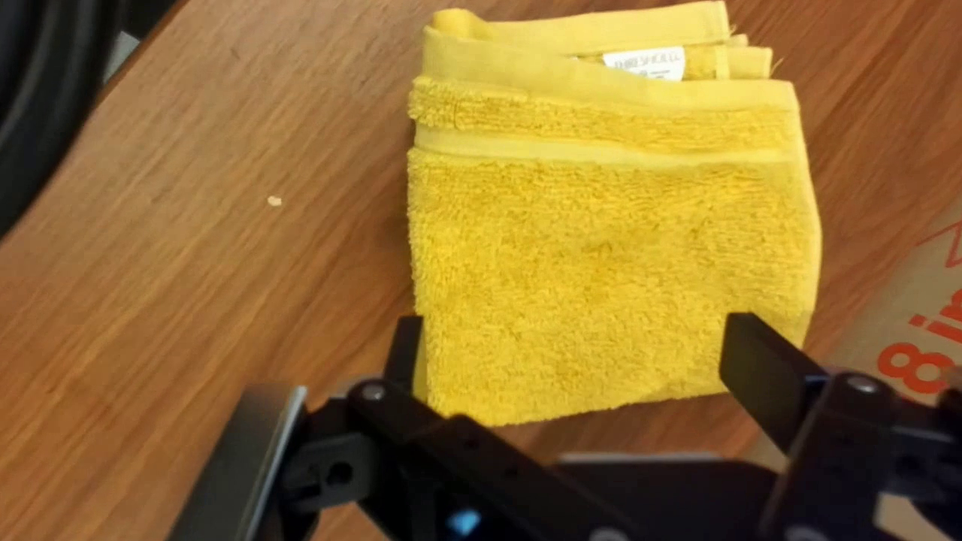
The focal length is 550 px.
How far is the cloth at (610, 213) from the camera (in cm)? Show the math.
Actual span: about 18.0 cm
Edges: (409, 220), (816, 206)
Span in pixels = sqrt((816 - 409)^2 + (220 - 206)^2) = 407 px
Depth = focal length * actual span / span in pixels = 550 * 18.0 / 407 = 24.3 cm
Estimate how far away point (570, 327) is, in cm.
25.6
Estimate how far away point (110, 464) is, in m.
0.249
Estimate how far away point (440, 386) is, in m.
0.251
